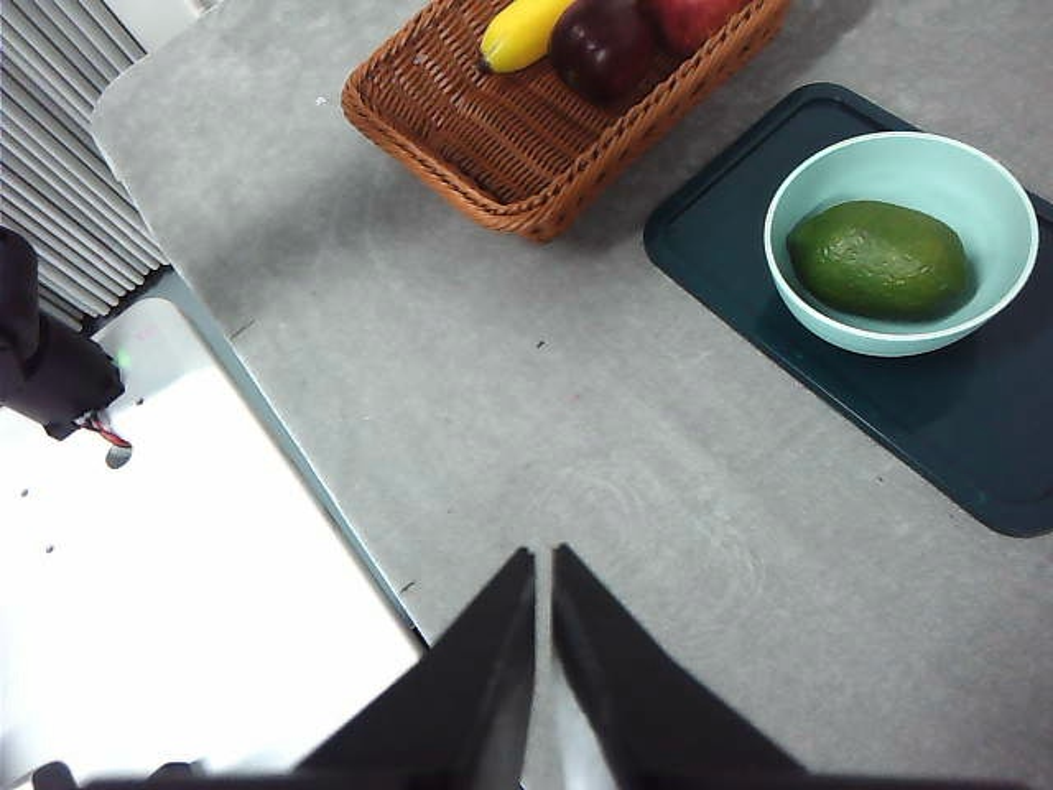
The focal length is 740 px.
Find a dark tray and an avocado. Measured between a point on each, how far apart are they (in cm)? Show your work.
Dark tray: at (971, 438), depth ≈ 36.2 cm
Avocado: at (881, 257), depth ≈ 35.9 cm
Difference across the image ≈ 9.9 cm
Depth difference = 36.2 − 35.9 = 0.3 cm
Distance = √(difference across the image² + depth difference²) = √(9.9² + 0.3²) = 9.9 cm
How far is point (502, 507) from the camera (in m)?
0.41
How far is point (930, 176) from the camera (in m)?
0.39
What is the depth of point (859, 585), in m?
0.35
